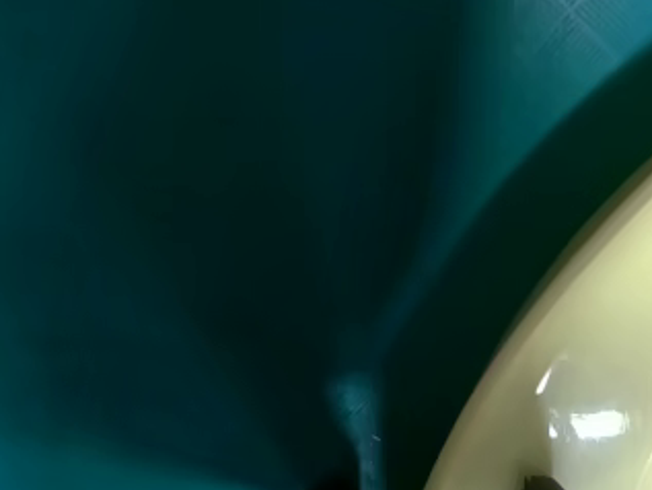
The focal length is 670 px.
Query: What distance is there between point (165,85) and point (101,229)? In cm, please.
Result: That's roughly 1.9 cm.
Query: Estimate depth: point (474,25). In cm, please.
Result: The camera is 6.9 cm from point (474,25).
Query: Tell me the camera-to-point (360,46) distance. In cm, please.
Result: Close to 7.1 cm.
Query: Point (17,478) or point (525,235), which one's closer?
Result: Should be point (525,235).
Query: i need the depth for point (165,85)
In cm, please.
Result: 7.6 cm or so.
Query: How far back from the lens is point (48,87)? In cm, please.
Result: Point (48,87) sits about 7.7 cm away.
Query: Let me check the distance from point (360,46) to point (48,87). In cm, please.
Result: Roughly 3.4 cm in a straight line.
